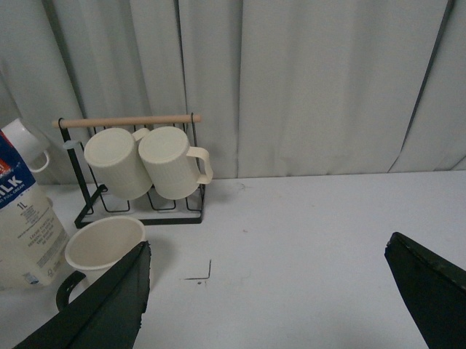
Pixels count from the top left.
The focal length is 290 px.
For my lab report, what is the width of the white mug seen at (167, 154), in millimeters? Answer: 89 mm
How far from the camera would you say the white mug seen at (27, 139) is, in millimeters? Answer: The white mug seen at (27, 139) sits about 477 mm away.
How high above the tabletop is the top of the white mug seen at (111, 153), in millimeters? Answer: It reaches 171 mm.
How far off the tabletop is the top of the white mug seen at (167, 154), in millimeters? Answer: Its top is 169 mm up.
